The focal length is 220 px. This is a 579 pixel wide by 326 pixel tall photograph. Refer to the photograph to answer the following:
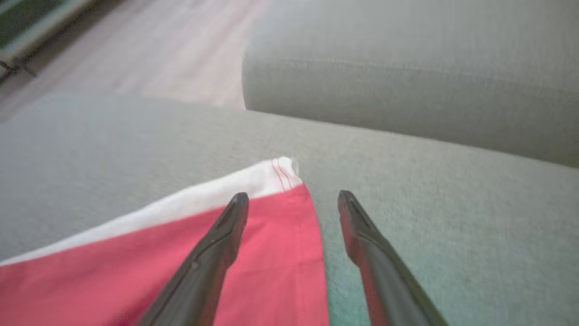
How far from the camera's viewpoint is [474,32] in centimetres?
26.1

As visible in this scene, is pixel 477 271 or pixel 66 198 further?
pixel 66 198

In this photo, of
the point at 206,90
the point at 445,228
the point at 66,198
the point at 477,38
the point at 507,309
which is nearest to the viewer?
the point at 507,309

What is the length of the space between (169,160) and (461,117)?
35.6 centimetres

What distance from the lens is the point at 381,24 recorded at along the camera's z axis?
0.30 m

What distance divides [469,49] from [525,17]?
0.289 ft

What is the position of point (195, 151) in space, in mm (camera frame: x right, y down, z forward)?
(-93, -29, 219)

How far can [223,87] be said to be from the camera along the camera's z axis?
35.42 inches

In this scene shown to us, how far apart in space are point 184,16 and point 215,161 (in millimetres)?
1596

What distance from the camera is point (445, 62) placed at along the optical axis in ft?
0.88

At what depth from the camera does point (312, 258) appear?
0.14m

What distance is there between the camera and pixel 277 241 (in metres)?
0.15

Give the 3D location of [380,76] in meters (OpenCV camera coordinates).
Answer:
(0.123, -0.144, 0.302)

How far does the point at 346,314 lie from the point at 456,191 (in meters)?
0.11

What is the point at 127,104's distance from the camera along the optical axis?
0.30 meters

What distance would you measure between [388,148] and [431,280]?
105 millimetres

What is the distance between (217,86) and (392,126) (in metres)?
0.79

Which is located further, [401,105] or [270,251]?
[401,105]

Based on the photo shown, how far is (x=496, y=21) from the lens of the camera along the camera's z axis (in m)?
0.26

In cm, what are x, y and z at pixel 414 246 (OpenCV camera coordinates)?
(7.7, 4.0, 13.7)

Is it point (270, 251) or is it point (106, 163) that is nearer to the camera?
point (270, 251)

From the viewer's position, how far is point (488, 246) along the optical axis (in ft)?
0.43

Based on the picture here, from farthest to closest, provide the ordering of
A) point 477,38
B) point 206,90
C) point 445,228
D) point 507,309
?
point 206,90 → point 477,38 → point 445,228 → point 507,309
